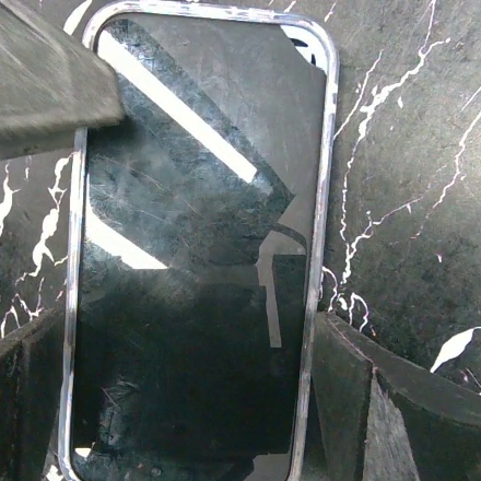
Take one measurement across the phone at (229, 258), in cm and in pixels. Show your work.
True size ≈ 7.6 cm
Opposite edges: (70, 245), (321, 267)
Size in the image = √((321 − 70)² + (267 − 245)²) = 252 px
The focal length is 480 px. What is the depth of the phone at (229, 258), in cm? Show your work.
Distance = focal length × true size / size in the image = 480 × 7.6 / 252 = 14.5 cm
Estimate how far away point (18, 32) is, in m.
0.105
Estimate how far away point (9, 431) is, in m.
0.099
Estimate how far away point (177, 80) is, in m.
0.140
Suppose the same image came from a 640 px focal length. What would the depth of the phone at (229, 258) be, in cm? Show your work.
Distance = focal length × true size / size in the image = 640 × 7.6 / 252 = 19.3 cm
